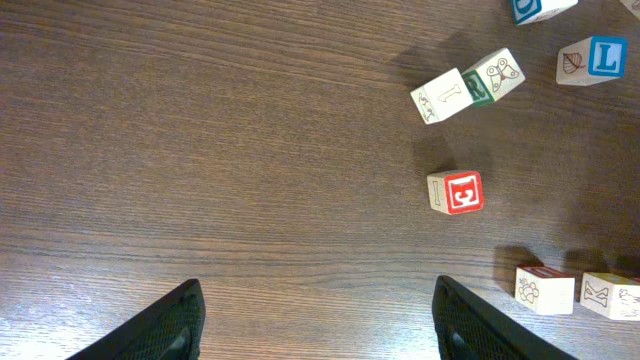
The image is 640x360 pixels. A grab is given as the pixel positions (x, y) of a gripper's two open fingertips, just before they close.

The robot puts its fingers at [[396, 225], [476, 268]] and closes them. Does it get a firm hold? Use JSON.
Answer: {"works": false, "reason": "misses"}

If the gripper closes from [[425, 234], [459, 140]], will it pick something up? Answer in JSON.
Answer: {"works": true}

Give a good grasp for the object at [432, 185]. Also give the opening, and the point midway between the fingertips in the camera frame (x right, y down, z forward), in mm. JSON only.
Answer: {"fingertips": [[408, 198], [488, 181]], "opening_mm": 73, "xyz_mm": [108, 8, 273]}

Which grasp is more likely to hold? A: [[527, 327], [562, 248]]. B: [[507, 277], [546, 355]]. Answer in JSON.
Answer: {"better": "A", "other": "slips"}

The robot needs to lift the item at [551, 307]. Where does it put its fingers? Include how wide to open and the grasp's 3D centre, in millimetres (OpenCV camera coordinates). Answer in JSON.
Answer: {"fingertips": [[536, 316], [542, 254]], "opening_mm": 56, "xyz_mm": [195, 94, 287]}

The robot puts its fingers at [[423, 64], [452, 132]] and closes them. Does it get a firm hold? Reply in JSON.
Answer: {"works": true}

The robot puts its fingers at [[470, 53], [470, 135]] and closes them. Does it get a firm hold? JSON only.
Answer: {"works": false, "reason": "slips"}

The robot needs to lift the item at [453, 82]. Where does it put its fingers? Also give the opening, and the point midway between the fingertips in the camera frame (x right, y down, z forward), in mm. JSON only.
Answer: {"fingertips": [[430, 57], [441, 140]], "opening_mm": 68, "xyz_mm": [95, -67, 267]}

